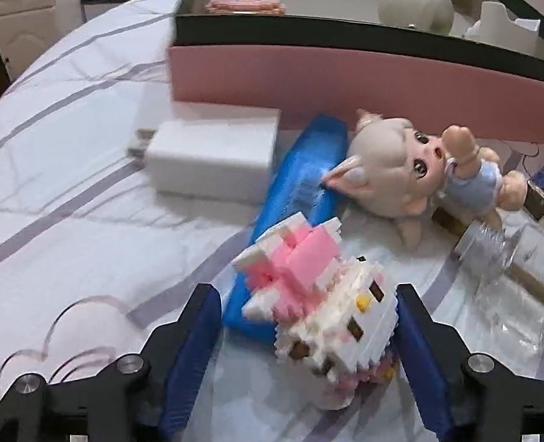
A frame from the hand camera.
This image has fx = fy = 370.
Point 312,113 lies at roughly 0.171 m from the camera.
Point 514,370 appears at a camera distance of 0.109 m.
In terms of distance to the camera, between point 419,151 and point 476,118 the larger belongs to point 476,118.
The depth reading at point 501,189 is 0.126 m.
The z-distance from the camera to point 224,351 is 0.112 m.
